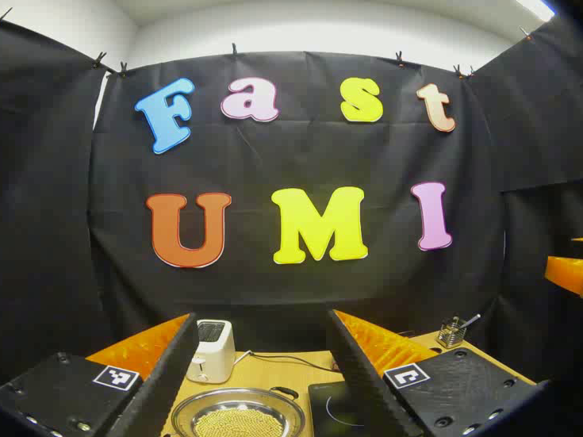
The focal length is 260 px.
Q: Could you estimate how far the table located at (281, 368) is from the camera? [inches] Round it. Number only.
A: 25
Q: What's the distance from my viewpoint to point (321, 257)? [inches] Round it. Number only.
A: 33
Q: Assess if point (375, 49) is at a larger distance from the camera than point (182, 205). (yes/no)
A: yes
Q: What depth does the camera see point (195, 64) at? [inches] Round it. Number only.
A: 34
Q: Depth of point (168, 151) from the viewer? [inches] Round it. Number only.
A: 32
